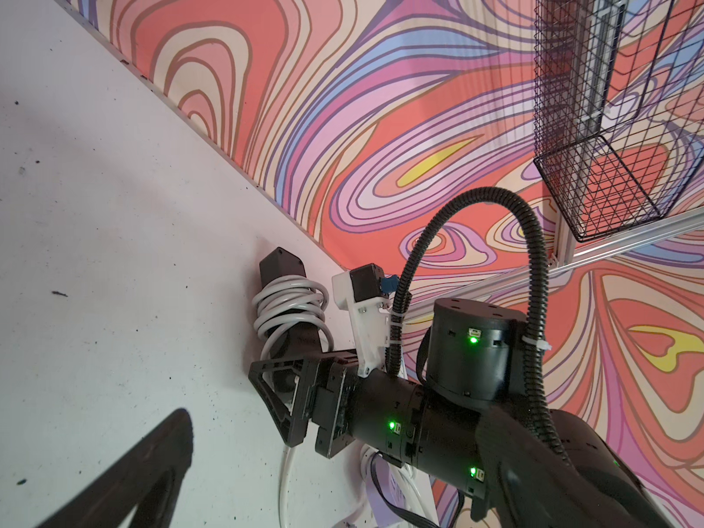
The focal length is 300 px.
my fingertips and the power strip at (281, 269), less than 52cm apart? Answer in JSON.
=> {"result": true}
